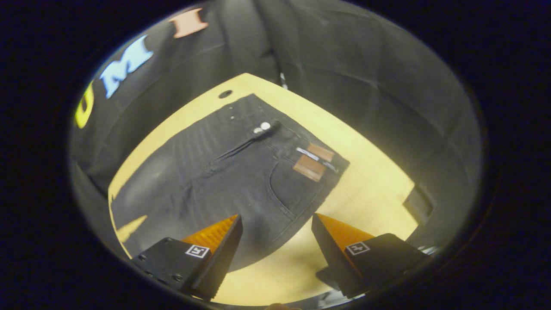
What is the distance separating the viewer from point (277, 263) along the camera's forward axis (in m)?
0.15
